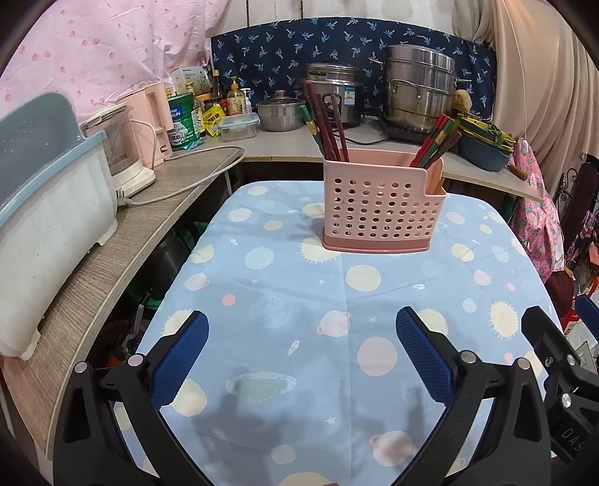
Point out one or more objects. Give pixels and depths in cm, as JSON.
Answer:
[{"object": "wooden counter", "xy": [149, 232], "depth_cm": 31.5}, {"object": "pink perforated utensil holder", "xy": [382, 209], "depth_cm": 30.1}, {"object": "blender", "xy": [124, 149], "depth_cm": 47.8}, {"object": "light blue planet-print cloth", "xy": [299, 298], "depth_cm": 29.3}]

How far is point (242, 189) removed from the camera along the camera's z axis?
536mm

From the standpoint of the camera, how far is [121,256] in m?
0.273

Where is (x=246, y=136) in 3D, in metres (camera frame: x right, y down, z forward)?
(-0.185, -0.367, 0.720)

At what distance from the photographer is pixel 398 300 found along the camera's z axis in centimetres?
27.8

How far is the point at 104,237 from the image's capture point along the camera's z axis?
296mm

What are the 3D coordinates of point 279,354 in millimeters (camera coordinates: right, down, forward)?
(-23, 126, 237)

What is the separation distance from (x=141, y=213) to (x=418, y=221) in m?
0.480

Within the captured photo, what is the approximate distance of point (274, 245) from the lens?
37.2 cm

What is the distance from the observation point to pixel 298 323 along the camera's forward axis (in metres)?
0.266

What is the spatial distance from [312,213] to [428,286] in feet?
0.810

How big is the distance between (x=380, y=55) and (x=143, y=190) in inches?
42.53

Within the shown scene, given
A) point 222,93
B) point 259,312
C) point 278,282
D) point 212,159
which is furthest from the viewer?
point 222,93

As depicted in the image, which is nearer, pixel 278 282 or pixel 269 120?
pixel 278 282

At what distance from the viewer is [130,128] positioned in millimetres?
411

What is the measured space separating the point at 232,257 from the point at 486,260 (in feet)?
1.464

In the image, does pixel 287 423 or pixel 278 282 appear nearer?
pixel 287 423

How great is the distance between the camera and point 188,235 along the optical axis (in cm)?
60.1
